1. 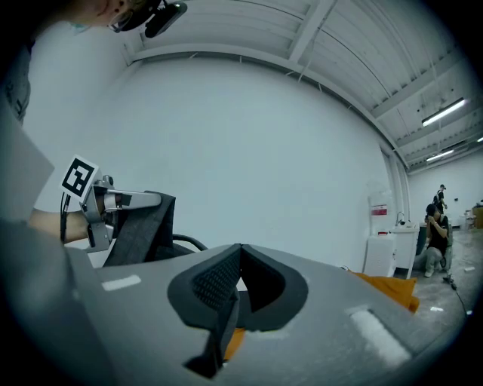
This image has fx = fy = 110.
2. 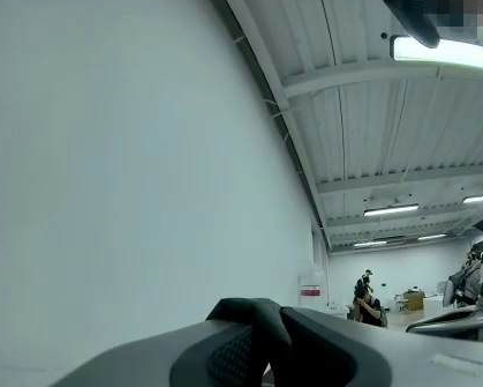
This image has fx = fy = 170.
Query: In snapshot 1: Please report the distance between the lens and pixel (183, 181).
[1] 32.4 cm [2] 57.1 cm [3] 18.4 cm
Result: [2]
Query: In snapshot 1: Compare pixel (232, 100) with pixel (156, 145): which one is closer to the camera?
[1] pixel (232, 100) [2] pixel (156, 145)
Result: [2]
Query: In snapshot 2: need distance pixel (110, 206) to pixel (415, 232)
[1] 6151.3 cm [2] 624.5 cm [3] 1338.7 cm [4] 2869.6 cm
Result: [2]
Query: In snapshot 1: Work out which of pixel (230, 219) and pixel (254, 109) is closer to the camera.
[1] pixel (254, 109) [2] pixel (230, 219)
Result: [2]
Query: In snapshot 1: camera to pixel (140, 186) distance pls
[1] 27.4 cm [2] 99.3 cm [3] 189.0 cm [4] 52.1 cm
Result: [4]
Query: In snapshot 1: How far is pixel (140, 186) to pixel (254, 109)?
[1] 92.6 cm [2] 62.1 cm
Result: [1]
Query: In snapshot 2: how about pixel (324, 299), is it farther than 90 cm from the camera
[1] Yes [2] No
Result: [1]
